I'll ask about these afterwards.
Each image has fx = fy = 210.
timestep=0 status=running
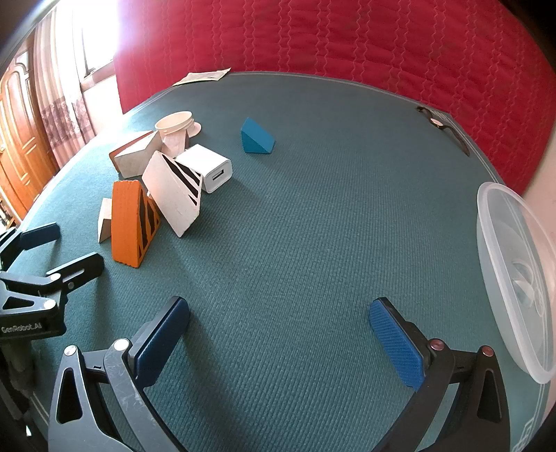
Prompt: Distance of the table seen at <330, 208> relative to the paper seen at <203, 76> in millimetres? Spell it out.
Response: Five hundred forty-two millimetres

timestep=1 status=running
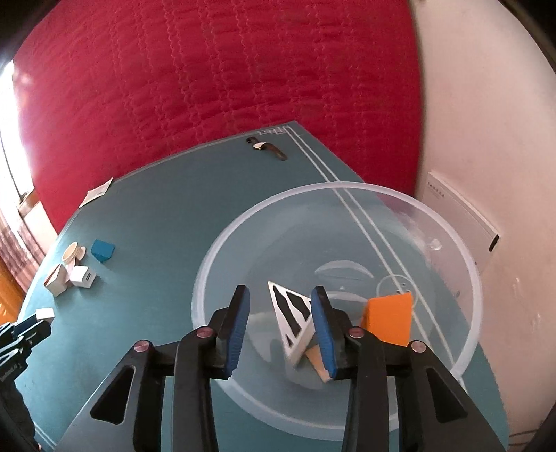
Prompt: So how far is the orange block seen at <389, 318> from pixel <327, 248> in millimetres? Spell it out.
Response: One hundred six millimetres

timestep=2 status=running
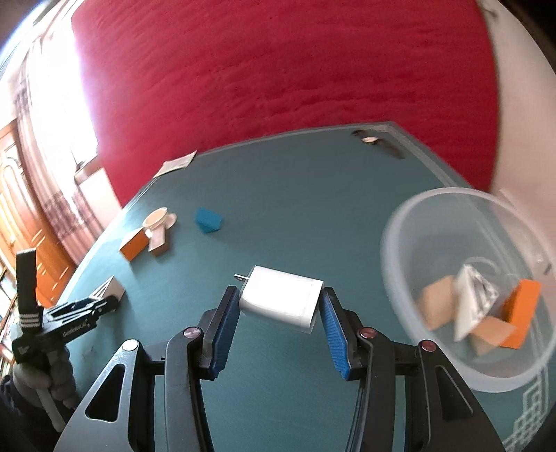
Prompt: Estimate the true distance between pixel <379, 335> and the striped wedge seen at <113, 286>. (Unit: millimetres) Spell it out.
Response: Three hundred eight millimetres

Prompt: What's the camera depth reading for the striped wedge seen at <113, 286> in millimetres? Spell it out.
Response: Two hundred twenty-four millimetres

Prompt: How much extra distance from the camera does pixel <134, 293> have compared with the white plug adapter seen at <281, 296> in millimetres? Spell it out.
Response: One hundred twenty-two millimetres

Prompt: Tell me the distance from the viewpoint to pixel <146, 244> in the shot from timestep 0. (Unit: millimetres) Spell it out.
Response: One hundred thirty-three millimetres

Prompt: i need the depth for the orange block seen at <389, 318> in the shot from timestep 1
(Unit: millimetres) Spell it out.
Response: One hundred nine millimetres

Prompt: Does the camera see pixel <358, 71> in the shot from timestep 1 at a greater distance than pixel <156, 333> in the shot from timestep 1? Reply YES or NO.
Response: YES

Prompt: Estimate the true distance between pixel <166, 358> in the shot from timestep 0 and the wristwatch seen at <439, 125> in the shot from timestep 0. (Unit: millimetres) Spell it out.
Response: Five hundred five millimetres

